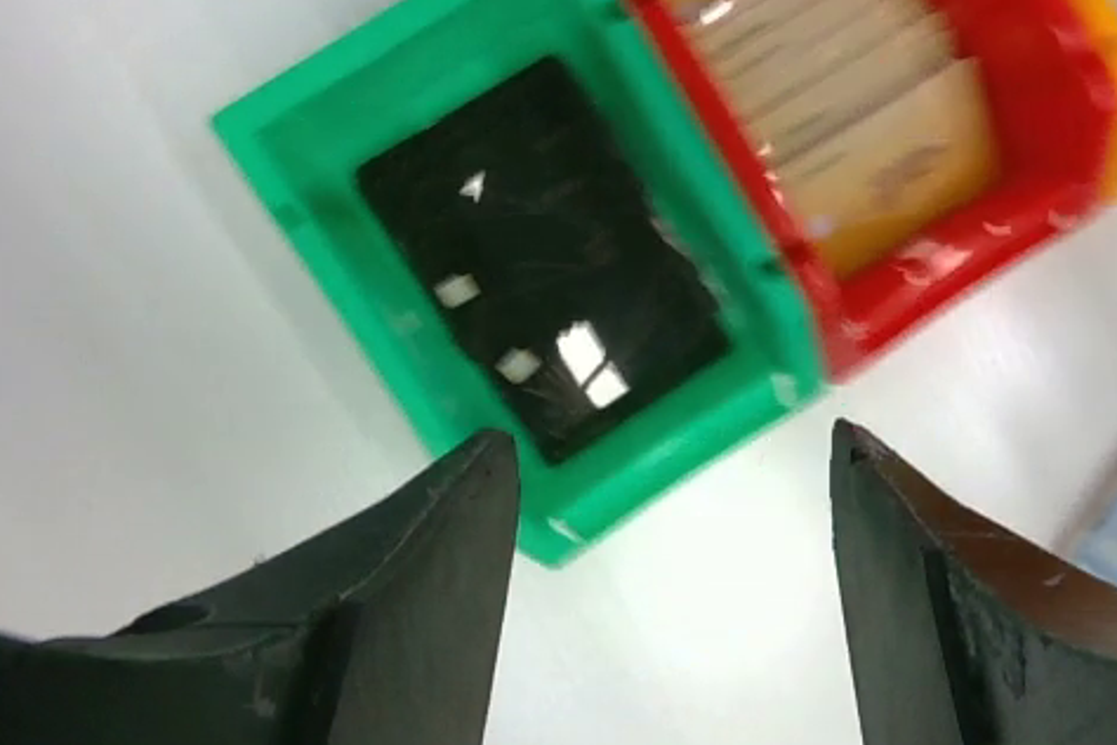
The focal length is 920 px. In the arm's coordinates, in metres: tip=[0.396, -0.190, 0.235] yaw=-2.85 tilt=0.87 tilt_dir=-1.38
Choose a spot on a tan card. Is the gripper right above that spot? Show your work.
Tan card: at (917, 161)
Where the gripper would land: (615, 378)
Gap right in the image ≈ 0.113 m
Gap up in the image ≈ 0.081 m
Image right, in the arm's axes = (cos(yaw), sin(yaw)) = (cos(-2.85), sin(-2.85)) = (-0.958, -0.287)
Image up, in the arm's axes = (-sin(yaw), cos(yaw)) = (0.287, -0.958)
Move = gap right * image right + gap up * image up = 0.113 * (-0.958, -0.287) + 0.081 * (0.287, -0.958) = (-0.085, -0.110) m
Goal = tip + move = (0.396, -0.190) + (-0.085, -0.110) = (0.311, -0.300) m
Length of the move = sqrt((-0.085)^2 + (-0.110)^2) = 0.139 m
Lined up (within 0.02 m)? 0.139 >= 0.02, so no
